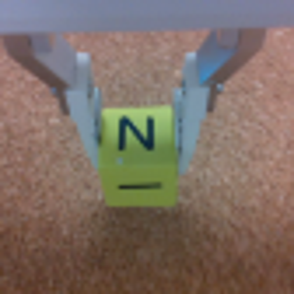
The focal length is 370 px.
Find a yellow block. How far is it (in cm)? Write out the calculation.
Position in the image: (138, 159)
Opposite edges: (99, 155), (176, 155)
Size in pixels = 176 - 99 = 77 px
Real size ≈ 3.5 cm
Depth = focal length * real size / size in pixels = 370 * 3.5 / 77 = 16.8 cm
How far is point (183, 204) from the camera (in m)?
0.23
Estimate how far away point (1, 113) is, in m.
0.26
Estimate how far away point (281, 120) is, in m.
0.27
